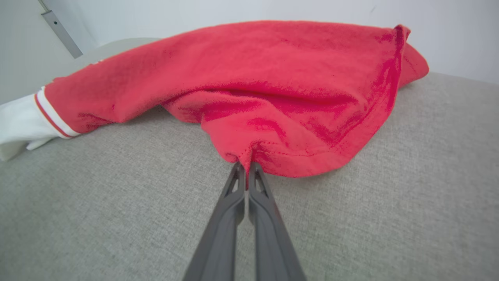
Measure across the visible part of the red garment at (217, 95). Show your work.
Physical span: about 31.3 cm
Edges: (45, 89), (393, 103)
Span in pixels = sqrt((393 - 45)^2 + (103 - 89)^2) = 348 px
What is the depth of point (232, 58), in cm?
15.3
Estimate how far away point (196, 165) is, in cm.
16.2
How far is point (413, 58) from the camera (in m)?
0.189
